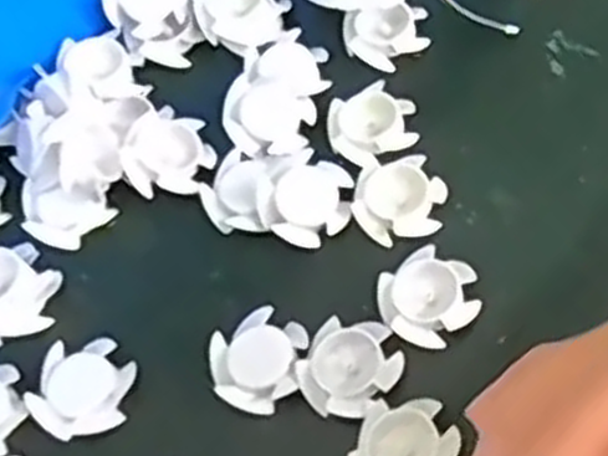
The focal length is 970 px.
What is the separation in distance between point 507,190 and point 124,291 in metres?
0.175

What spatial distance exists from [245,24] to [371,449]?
222mm

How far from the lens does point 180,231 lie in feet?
1.499

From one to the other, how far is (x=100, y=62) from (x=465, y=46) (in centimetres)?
17.5

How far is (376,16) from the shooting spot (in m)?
0.474

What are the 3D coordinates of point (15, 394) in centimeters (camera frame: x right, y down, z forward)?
(-11.6, 6.8, 42.7)

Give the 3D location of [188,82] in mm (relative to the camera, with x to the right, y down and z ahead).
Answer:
(-56, -72, 498)

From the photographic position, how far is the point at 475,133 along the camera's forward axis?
1.458 ft

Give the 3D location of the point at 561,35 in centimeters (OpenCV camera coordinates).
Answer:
(12.4, -9.3, 45.4)

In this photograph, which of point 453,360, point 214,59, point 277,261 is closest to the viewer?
point 453,360

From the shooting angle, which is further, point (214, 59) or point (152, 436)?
point (214, 59)

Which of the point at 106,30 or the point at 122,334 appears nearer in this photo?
the point at 122,334

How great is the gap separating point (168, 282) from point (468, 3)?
19.3 centimetres

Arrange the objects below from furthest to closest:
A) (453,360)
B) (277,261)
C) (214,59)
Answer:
(214,59), (277,261), (453,360)

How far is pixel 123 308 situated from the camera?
0.445 metres

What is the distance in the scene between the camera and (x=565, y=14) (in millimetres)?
458

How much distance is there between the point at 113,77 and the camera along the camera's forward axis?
48.6 centimetres

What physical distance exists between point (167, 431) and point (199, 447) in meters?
0.016

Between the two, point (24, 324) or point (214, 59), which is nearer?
point (24, 324)

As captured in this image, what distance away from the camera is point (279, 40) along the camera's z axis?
1.593 feet

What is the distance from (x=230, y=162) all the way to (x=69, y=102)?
7.9 centimetres

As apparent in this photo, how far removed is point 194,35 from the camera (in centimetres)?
49.2

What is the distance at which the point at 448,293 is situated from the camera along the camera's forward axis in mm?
399
